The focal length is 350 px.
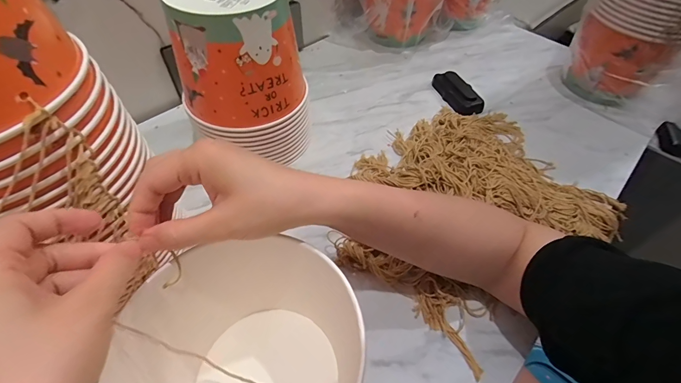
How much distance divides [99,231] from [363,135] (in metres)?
0.367

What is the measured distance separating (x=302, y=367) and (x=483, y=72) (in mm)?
592

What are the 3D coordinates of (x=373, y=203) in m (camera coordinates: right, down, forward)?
(0.026, 0.009, 0.271)

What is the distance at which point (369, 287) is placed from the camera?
40.0 centimetres

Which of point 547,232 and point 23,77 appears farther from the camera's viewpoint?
point 547,232

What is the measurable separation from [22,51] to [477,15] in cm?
77.0

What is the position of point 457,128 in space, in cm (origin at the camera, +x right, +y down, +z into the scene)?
(18.0, -9.7, 51.9)

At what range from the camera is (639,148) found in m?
0.534

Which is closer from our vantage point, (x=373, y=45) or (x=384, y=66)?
(x=384, y=66)

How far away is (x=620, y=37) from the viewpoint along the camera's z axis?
0.507m

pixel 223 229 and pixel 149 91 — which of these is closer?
pixel 223 229

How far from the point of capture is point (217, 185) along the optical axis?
0.236 metres

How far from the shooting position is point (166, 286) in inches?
10.55

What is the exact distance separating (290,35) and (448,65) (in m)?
0.382

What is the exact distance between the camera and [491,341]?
36.1 cm

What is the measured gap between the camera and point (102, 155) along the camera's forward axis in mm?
274

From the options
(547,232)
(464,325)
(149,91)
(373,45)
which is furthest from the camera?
(373,45)

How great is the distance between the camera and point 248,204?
23.5 cm

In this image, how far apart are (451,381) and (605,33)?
564mm

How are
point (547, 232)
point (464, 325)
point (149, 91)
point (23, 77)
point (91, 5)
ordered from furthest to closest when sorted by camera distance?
point (149, 91) > point (91, 5) > point (464, 325) > point (547, 232) > point (23, 77)

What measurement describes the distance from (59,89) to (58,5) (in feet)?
0.893

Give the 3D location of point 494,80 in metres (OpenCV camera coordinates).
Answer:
(0.292, -0.209, 0.633)

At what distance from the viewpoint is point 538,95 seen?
2.028 feet
